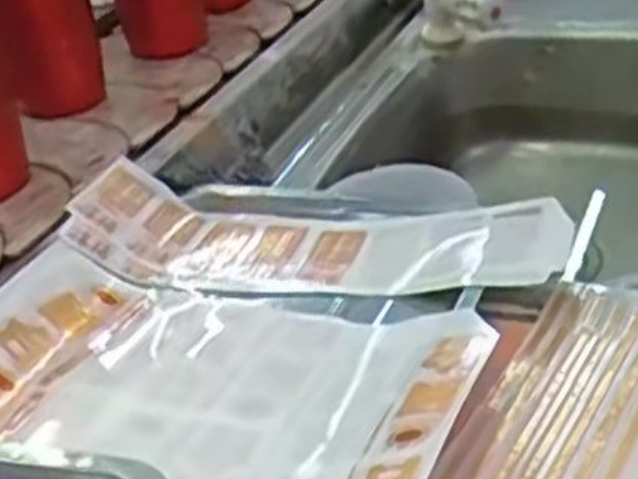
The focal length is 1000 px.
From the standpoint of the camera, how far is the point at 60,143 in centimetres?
79.8

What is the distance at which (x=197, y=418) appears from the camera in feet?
1.766

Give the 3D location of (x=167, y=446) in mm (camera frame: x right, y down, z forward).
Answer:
(-78, 107, 525)

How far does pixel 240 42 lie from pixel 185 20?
0.172 ft

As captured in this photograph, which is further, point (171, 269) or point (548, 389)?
point (171, 269)

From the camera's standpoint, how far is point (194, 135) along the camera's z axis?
77.8cm

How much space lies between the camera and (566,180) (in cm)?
95.5

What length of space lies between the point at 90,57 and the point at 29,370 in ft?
1.140

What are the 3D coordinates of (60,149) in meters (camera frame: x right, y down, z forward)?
(-0.195, -0.068, 0.792)

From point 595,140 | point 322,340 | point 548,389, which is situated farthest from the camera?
point 595,140

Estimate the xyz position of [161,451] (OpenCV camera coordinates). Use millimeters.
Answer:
(-80, 109, 522)

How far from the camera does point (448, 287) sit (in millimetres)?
591

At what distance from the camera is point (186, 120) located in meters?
0.798

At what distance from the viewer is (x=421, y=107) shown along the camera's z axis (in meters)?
0.946

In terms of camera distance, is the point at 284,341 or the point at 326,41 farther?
the point at 326,41

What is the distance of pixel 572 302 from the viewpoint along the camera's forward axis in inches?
22.35

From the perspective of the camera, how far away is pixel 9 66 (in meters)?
0.830

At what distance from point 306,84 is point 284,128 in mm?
57

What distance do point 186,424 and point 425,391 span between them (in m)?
0.133

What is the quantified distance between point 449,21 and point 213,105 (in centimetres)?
26.2

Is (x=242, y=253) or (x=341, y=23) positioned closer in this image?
(x=242, y=253)

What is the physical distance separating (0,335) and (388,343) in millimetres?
223

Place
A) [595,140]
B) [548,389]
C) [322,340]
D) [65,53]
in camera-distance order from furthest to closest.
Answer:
[595,140]
[65,53]
[322,340]
[548,389]
